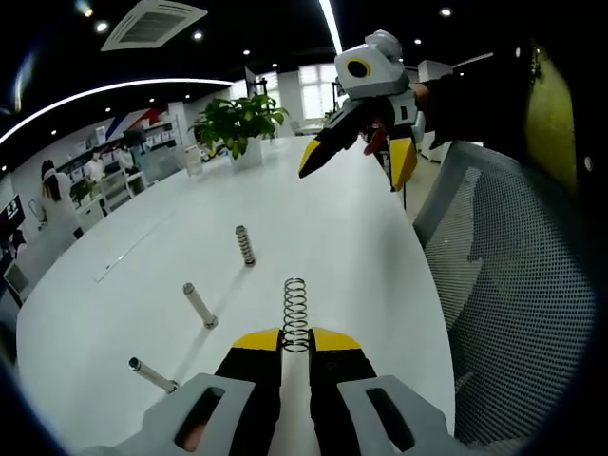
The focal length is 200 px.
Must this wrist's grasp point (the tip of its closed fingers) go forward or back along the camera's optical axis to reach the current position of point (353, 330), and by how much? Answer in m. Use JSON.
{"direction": "forward", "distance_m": 0.056}

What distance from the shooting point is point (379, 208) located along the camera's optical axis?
0.366 meters

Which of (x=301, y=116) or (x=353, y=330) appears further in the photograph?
(x=301, y=116)

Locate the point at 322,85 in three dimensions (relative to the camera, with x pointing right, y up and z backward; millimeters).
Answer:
(636, 4016, -4261)

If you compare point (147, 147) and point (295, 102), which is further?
point (295, 102)

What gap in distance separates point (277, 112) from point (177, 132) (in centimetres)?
613.8

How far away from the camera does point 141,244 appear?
357 mm

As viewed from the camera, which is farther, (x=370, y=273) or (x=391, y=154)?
(x=370, y=273)

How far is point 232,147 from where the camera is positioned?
0.687 meters

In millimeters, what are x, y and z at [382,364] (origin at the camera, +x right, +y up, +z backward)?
(72, -109, -136)

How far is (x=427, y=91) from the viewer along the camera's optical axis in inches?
6.85

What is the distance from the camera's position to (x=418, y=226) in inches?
11.95

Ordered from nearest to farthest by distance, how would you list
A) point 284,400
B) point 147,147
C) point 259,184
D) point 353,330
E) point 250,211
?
point 284,400, point 353,330, point 250,211, point 259,184, point 147,147

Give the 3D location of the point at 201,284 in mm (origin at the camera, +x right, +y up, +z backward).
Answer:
(-130, -64, -243)

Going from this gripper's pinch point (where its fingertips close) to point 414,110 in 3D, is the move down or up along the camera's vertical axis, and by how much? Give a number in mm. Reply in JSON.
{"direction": "up", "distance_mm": 182}

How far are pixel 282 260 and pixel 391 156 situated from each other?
18.7 cm

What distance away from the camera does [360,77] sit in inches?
6.47

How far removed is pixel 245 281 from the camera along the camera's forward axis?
242 mm

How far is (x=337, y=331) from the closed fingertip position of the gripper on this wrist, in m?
0.073

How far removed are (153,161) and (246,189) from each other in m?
2.344

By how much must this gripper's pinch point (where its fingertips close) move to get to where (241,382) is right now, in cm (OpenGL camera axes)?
(-2.3, 0.9, 6.2)

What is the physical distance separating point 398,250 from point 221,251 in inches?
10.47

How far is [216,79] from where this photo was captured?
4.156 meters

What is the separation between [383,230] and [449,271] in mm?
126

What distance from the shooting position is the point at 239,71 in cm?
410.3

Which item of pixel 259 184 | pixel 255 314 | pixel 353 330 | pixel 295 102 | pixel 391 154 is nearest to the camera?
pixel 391 154

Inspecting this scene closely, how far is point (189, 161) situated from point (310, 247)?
2.729 feet
